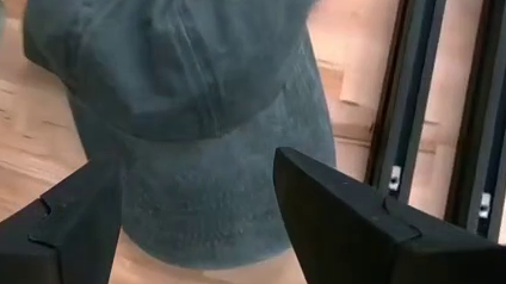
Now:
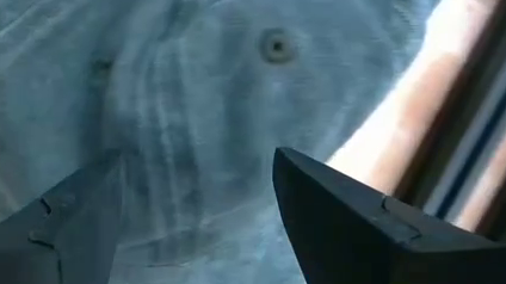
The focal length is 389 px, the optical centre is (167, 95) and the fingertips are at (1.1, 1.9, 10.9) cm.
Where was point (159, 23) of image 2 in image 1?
out of view
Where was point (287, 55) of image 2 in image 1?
out of view
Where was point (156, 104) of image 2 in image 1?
[178, 21]
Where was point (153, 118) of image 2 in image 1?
[177, 27]
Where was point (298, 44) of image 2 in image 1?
out of view
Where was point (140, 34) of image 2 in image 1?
out of view
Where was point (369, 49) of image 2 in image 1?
out of view
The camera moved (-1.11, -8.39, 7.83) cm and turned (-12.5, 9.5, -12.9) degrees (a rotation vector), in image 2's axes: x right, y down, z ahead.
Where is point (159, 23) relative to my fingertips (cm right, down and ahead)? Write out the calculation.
Match in image 1: out of view, so can't triangulate
Depth ~ 12.7 cm
Right of the camera = (x - centre x) * depth / focal length = (159 - 167) * 12.7 / 389 = -0.3 cm
Down from the camera = (y - centre y) * depth / focal length = (23 - 95) * 12.7 / 389 = -2.4 cm
From the fingertips = (right, down, depth) - fingertips = (-0.3, -2.4, 12.7) - (1.1, 1.9, 10.9) = (-1.4, -4.3, 1.8) cm
Between the fingers? no
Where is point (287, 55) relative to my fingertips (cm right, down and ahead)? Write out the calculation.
Match in image 1: out of view, so can't triangulate
Depth ~ 12.2 cm
Right of the camera = (x - centre x) * depth / focal length = (287 - 167) * 12.2 / 389 = 3.8 cm
Down from the camera = (y - centre y) * depth / focal length = (55 - 95) * 12.2 / 389 = -1.3 cm
From the fingertips = (right, down, depth) - fingertips = (3.8, -1.3, 12.2) - (1.1, 1.9, 10.9) = (2.7, -3.2, 1.3) cm
Between the fingers? no
